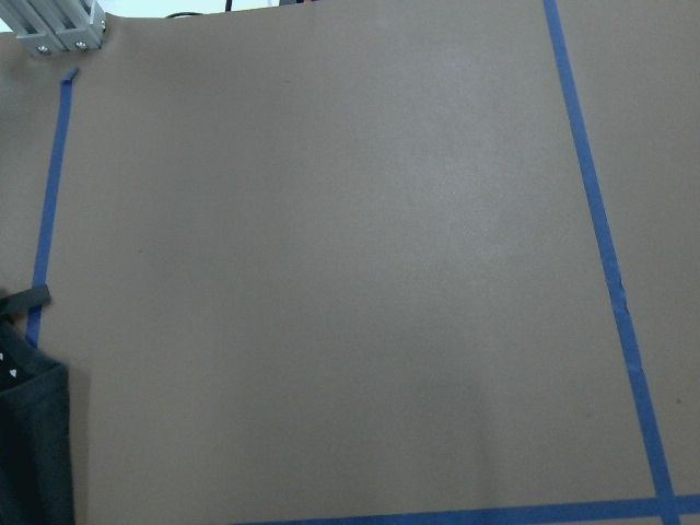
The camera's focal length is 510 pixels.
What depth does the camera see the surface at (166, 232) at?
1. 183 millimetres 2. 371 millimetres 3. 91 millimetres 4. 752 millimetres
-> 2
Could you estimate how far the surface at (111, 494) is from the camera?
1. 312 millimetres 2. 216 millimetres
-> 1
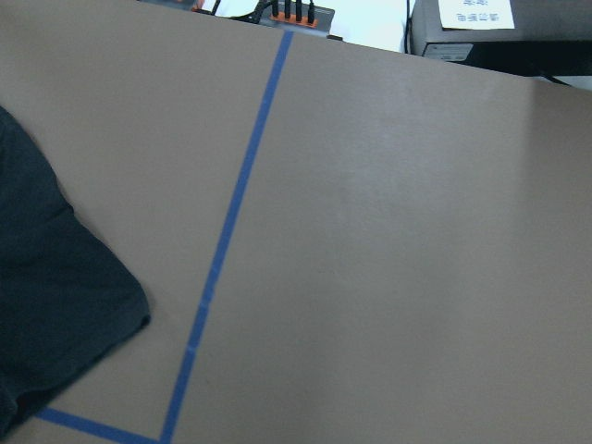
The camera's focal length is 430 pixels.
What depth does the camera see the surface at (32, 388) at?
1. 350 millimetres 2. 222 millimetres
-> 1
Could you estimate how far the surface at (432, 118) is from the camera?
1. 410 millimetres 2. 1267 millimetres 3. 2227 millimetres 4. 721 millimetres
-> 1
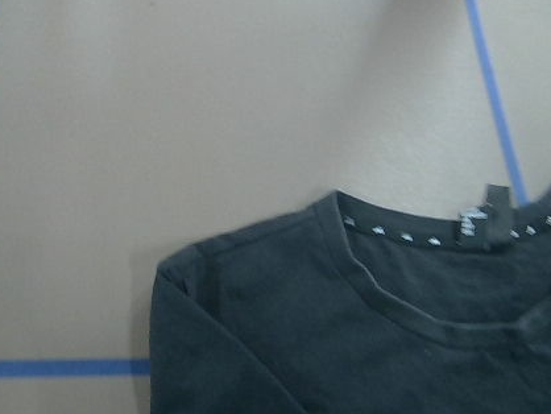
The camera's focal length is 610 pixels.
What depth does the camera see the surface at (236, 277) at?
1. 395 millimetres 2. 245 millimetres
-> 1
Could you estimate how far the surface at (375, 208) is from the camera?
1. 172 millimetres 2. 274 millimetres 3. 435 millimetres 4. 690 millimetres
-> 3
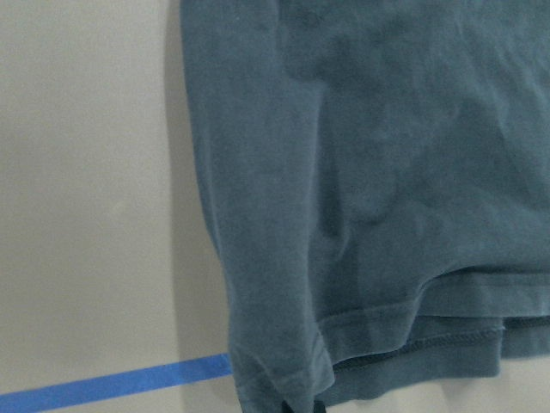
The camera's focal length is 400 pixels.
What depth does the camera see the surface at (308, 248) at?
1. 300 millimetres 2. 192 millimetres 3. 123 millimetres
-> 2
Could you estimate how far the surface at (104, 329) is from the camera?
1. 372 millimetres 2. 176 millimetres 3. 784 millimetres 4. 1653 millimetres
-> 2
